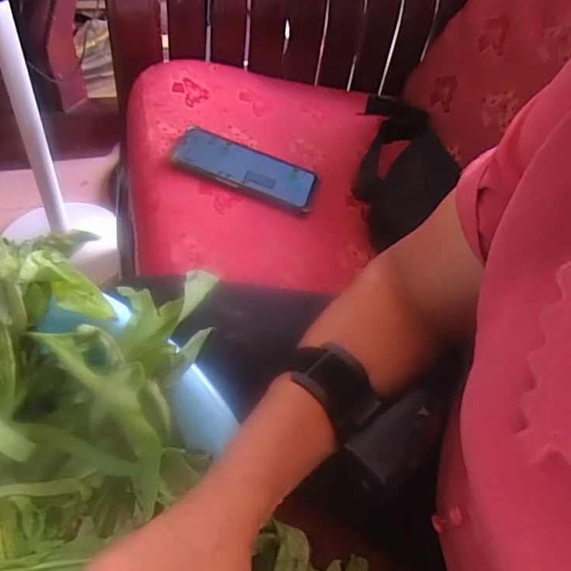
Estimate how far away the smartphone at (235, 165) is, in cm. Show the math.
Edge pixels: (175, 143), (314, 196)
True size across the view ≈ 16.6 cm
Size in pixels = √((314 - 175)² + (196 - 143)²) = 149 px
Focal length ≈ 520 px
Distance from the camera = focal length · true size / size in pixels = 520 · 16.6 / 149 = 57.9 cm
